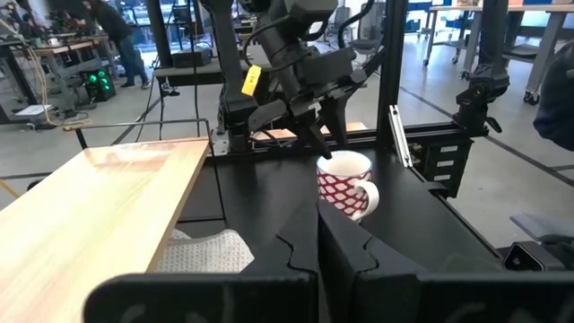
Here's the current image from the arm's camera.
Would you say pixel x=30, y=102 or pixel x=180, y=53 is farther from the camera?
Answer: pixel x=30, y=102
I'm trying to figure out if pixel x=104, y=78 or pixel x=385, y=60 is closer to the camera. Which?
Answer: pixel x=385, y=60
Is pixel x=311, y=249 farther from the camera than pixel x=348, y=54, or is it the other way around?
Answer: pixel x=348, y=54
